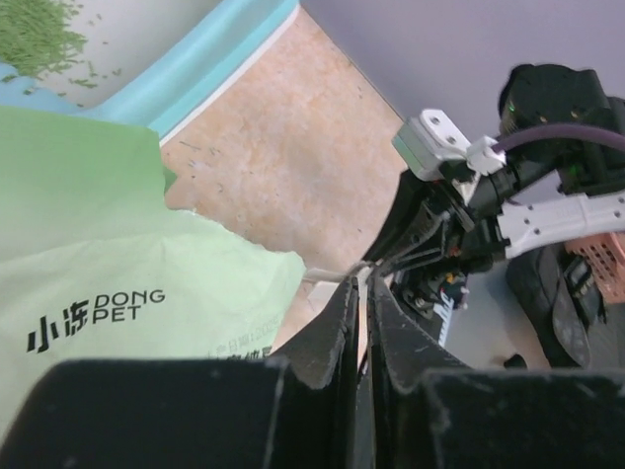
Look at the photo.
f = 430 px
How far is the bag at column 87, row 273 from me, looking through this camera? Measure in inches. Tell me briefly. Estimated at 8.1 inches.
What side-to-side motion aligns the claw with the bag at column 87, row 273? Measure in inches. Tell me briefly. Roughly 5.3 inches left for the bag at column 87, row 273.
